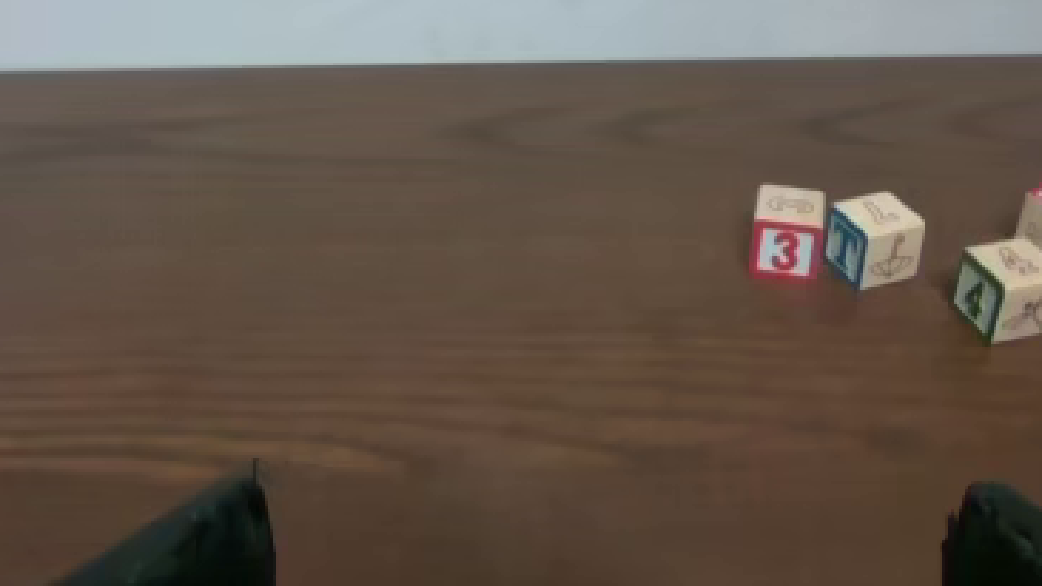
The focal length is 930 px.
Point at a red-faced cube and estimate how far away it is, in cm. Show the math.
Pixel: (792, 209)
Endpoints: (782, 278), (793, 187)
Size in pixels = √((793 − 782)² + (278 − 187)²) = 92 px
Real size ≈ 4.1 cm
Depth = focal length × real size ÷ size in pixels = 930 × 4.1 ÷ 92 = 41.4 cm
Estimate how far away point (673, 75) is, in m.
0.60
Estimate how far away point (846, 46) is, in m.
0.63
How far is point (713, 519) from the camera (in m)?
0.30
